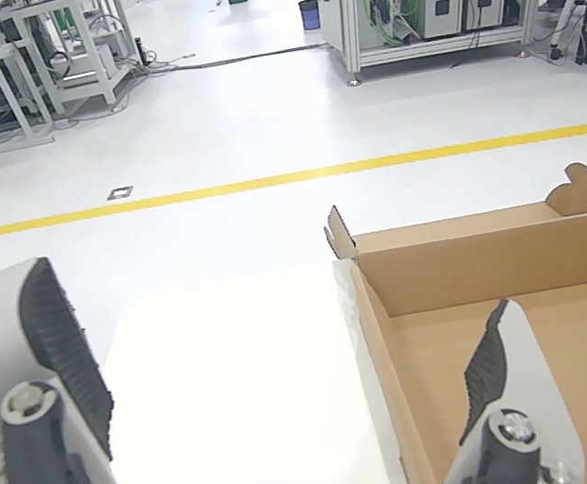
**Question:** distance the point at (225,275) and the point at (581,204)
Report lengths in centimeters. A rough figure will do. Just the number.
**Answer:** 121

**Question:** From this vantage point, how far off is the point at (225,275) in centimeters? A rough figure will do. Just the number.
**Answer:** 159

**Question:** From where this photo was taken, how far away is the point at (542,284) in centimeters? A rough figure will do. Just the number.
**Answer:** 40

**Question:** How far is the point at (105,234) beyond the point at (581,204) as seen from the camera in centimeters? A rough figure will do. Just the number.
**Answer:** 139

**Question:** What's the camera depth reading for the point at (398,235) in centimeters? A rough figure will do. Just the number.
**Answer:** 62

